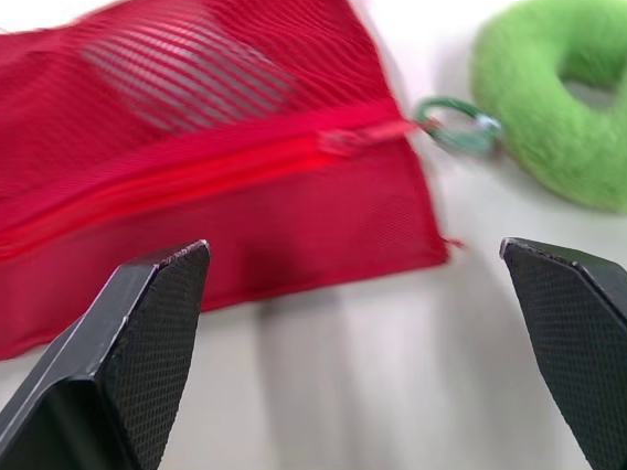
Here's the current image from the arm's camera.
Operator: I'd like the distance from the camera to point (298, 137). Round it.
Robot: 11 cm.
Operator: Does point (617, 233) appear deeper in the image than point (149, 100)?
Robot: No.
Operator: Q: distance between point (617, 233) and point (298, 137)? Round it.
Robot: 8 cm.
Operator: Tell me the distance from the viewpoint to point (495, 281). Round it.
Robot: 11 cm.
Operator: How far is it from point (495, 281) over to point (538, 0)? Round it.
Robot: 9 cm.
Operator: checking depth order, point (538, 0) or point (431, 376) nearer the camera?
Robot: Point (431, 376).
Operator: Give me the direct distance from point (149, 100) to point (78, 205). Round it.
Robot: 4 cm.
